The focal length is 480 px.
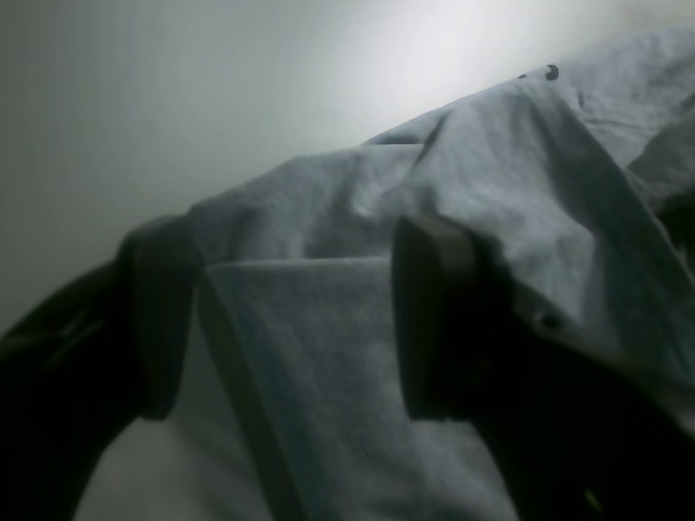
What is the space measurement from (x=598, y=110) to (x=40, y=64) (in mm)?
335

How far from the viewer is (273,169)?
231mm

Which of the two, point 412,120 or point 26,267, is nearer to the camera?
point 26,267

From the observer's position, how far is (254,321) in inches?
7.63

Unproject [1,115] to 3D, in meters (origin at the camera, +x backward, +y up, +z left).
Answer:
(-0.188, 0.060, 0.144)

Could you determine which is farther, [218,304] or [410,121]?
[410,121]

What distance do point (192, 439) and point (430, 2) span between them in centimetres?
28.9

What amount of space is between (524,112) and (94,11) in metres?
0.222

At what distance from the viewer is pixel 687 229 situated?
13.13 inches

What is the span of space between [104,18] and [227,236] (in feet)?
0.392

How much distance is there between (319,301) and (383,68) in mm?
160

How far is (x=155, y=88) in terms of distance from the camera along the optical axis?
0.717 ft

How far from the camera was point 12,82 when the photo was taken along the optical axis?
19.3 cm

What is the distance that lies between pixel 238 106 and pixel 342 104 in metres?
0.058

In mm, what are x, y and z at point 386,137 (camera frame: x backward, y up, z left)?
(-259, 65, -20)

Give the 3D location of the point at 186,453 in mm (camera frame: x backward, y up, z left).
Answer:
(-191, -80, 67)

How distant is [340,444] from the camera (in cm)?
19.6

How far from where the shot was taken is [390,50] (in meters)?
0.286

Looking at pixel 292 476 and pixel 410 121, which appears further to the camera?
pixel 410 121

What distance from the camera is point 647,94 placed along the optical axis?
369mm

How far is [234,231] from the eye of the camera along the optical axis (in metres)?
0.206
